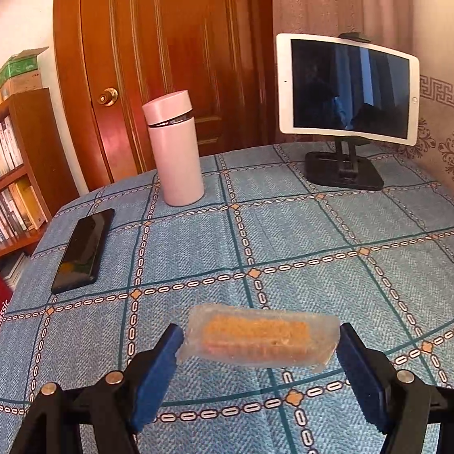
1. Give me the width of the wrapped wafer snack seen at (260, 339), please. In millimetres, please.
26
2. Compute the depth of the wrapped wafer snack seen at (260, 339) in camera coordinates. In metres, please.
0.102
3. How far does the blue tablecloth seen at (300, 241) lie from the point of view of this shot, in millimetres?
279
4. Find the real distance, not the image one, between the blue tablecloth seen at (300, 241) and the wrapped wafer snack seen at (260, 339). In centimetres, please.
19.2
